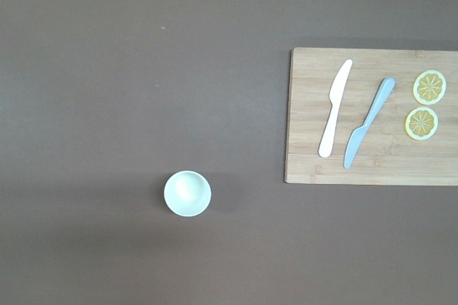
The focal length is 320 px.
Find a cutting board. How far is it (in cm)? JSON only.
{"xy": [391, 158], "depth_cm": 59.8}
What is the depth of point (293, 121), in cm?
58.5
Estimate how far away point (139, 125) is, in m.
0.592
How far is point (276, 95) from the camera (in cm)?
58.6
